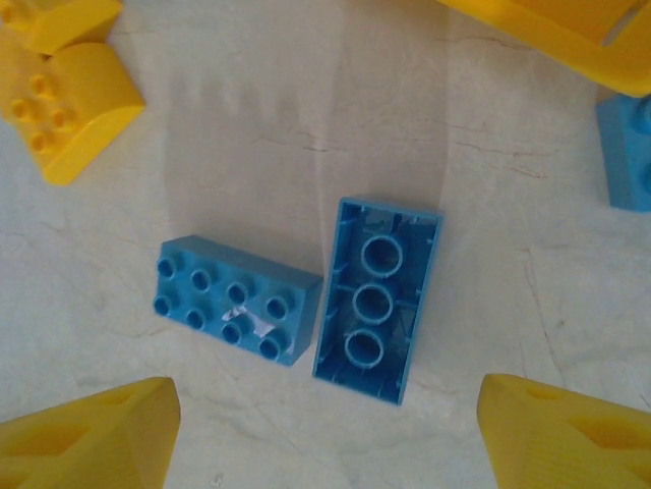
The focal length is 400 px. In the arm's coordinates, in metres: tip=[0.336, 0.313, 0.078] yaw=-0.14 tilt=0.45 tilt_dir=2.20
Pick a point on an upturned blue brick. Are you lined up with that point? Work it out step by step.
Upturned blue brick: at (376, 295)
Where the gripper would land: (365, 336)
Offset right in the picture ≈ 0.003 m
Offset up in the picture ≈ 0.013 m
Picture right, in the arm's axes = (cos(yaw), sin(yaw)) = (cos(-0.14), sin(-0.14)) = (0.990, -0.140)
Picture up, in the arm's axes = (-sin(yaw), cos(yaw)) = (0.140, 0.990)
Move = offset right * picture right + offset up * picture up = 0.003 * (0.990, -0.140) + 0.013 * (0.140, 0.990) = (0.005, 0.012) m
Target = tip + move = (0.336, 0.313) + (0.005, 0.012) = (0.341, 0.325) m
Length of the move = sqrt(0.005^2 + 0.012^2) = 0.013 m
Lined up (within 0.02 m)? 0.013 < 0.02, so yes
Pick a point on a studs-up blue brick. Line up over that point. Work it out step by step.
Studs-up blue brick: at (234, 301)
Where the gripper would land: (365, 336)
Offset right in the picture ≈ -0.049 m
Offset up in the picture ≈ 0.008 m
Picture right, in the arm's axes = (cos(yaw), sin(yaw)) = (cos(-0.14), sin(-0.14)) = (0.990, -0.140)
Picture up, in the arm's axes = (-sin(yaw), cos(yaw)) = (0.140, 0.990)
Move = offset right * picture right + offset up * picture up = -0.049 * (0.990, -0.140) + 0.008 * (0.140, 0.990) = (-0.047, 0.015) m
Target = tip + move = (0.336, 0.313) + (-0.047, 0.015) = (0.289, 0.328) m
Length of the move = sqrt((-0.047)^2 + 0.015^2) = 0.049 m
Lined up before the move (within 0.02 m)? 0.049 >= 0.02, so no
